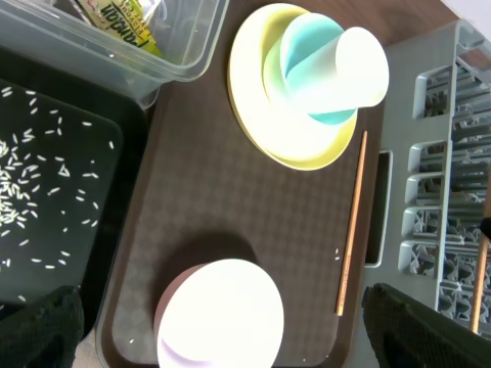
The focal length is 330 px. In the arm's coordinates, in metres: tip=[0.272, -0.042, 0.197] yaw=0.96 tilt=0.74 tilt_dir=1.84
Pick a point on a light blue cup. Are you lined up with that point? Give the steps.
Light blue cup: at (303, 39)
Going straight down, the gripper lands at: (92, 244)
Error right in the image ~ 0.200 m
Error up in the image ~ 0.217 m
Image right, in the arm's axes = (cos(yaw), sin(yaw)) = (cos(0.96), sin(0.96)) = (0.574, 0.819)
Image up, in the arm's axes = (-sin(yaw), cos(yaw)) = (-0.819, 0.574)
Move = error right * image right + error up * image up = 0.200 * (0.574, 0.819) + 0.217 * (-0.819, 0.574) = (-0.063, 0.288) m
Target = tip + move = (0.272, -0.042) + (-0.063, 0.288) = (0.209, 0.246) m
Length of the move = sqrt((-0.063)**2 + 0.288**2) = 0.295 m
Lined up (within 0.02 m)? 0.295 >= 0.02, so no
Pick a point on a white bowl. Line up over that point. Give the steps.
White bowl: at (219, 313)
Going straight down, the gripper lands at: (92, 244)
Error right in the image ~ 0.118 m
Error up in the image ~ -0.070 m
Image right, in the arm's axes = (cos(yaw), sin(yaw)) = (cos(0.96), sin(0.96)) = (0.574, 0.819)
Image up, in the arm's axes = (-sin(yaw), cos(yaw)) = (-0.819, 0.574)
Move = error right * image right + error up * image up = 0.118 * (0.574, 0.819) + (-0.070) * (-0.819, 0.574) = (0.125, 0.056) m
Target = tip + move = (0.272, -0.042) + (0.125, 0.056) = (0.397, 0.014) m
Length of the move = sqrt(0.125**2 + 0.056**2) = 0.137 m
Lined up to begin with (within 0.02 m)? 0.137 >= 0.02, so no
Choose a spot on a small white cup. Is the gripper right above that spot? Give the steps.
Small white cup: at (357, 66)
Going straight down, the gripper lands at: (92, 244)
Error right in the image ~ 0.211 m
Error up in the image ~ 0.165 m
Image right, in the arm's axes = (cos(yaw), sin(yaw)) = (cos(0.96), sin(0.96)) = (0.574, 0.819)
Image up, in the arm's axes = (-sin(yaw), cos(yaw)) = (-0.819, 0.574)
Move = error right * image right + error up * image up = 0.211 * (0.574, 0.819) + 0.165 * (-0.819, 0.574) = (-0.014, 0.268) m
Target = tip + move = (0.272, -0.042) + (-0.014, 0.268) = (0.258, 0.226) m
Length of the move = sqrt((-0.014)**2 + 0.268**2) = 0.268 m
Lined up (within 0.02 m)? 0.268 >= 0.02, so no
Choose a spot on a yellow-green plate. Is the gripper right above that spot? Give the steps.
Yellow-green plate: at (270, 112)
Going straight down, the gripper lands at: (92, 244)
Error right in the image ~ 0.177 m
Error up in the image ~ 0.137 m
Image right, in the arm's axes = (cos(yaw), sin(yaw)) = (cos(0.96), sin(0.96)) = (0.574, 0.819)
Image up, in the arm's axes = (-sin(yaw), cos(yaw)) = (-0.819, 0.574)
Move = error right * image right + error up * image up = 0.177 * (0.574, 0.819) + 0.137 * (-0.819, 0.574) = (-0.011, 0.224) m
Target = tip + move = (0.272, -0.042) + (-0.011, 0.224) = (0.261, 0.182) m
Length of the move = sqrt((-0.011)**2 + 0.224**2) = 0.224 m
Lined up (within 0.02 m)? 0.224 >= 0.02, so no
